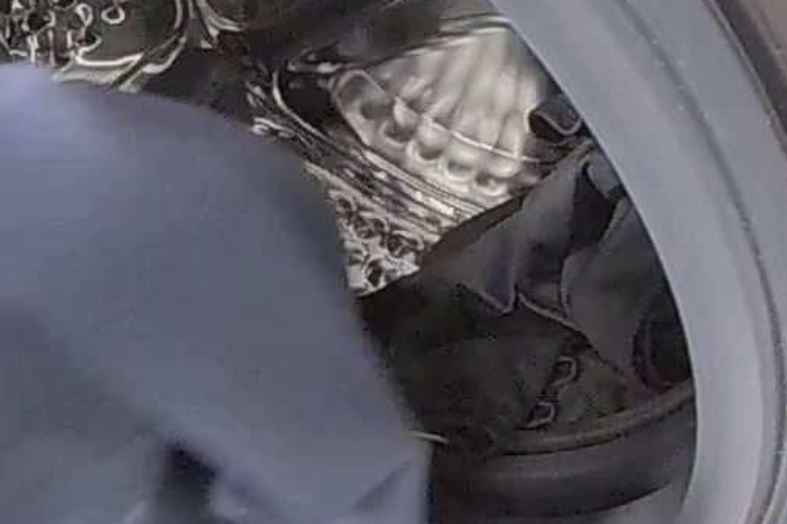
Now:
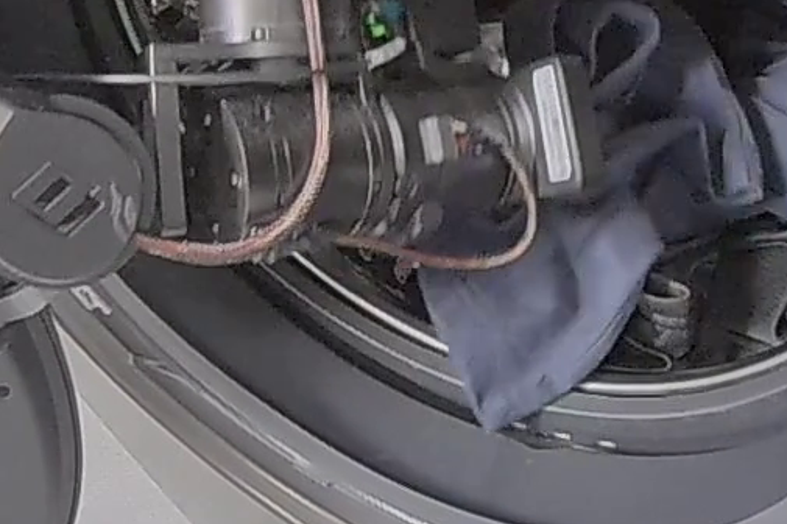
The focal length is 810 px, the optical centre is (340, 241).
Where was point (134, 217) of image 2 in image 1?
moved
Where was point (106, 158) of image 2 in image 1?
moved
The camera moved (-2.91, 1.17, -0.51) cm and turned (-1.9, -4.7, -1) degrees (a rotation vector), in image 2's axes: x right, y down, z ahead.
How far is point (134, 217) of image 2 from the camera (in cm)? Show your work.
Match in image 1: it moved, so can't triangulate
Depth by eye ≈ 22.3 cm
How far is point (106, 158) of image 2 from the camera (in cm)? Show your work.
Match in image 1: it moved, so can't triangulate
Depth by eye ≈ 21.8 cm
